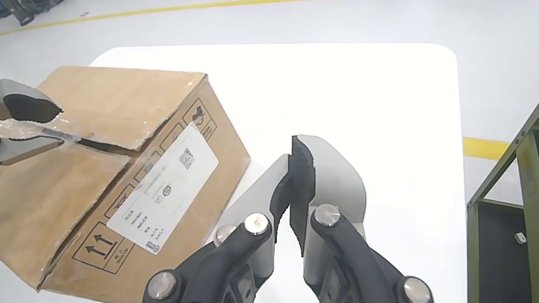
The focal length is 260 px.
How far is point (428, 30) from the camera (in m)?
1.542
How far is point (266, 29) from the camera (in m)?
1.906
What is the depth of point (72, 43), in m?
2.556
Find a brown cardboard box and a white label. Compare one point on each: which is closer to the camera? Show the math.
Brown cardboard box: pixel (44, 212), depth ≈ 21.6 cm
White label: pixel (154, 208), depth ≈ 26.6 cm
Comparison: 21.6 < 26.6
Closer: brown cardboard box
